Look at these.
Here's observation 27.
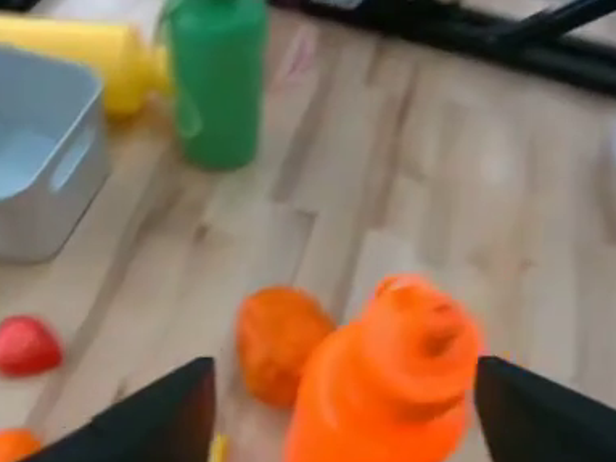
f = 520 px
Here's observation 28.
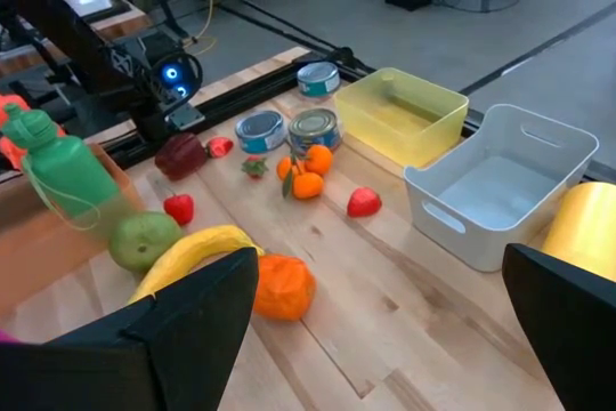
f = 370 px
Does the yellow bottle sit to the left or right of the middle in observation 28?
Right.
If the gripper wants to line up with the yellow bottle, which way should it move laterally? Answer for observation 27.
Left.
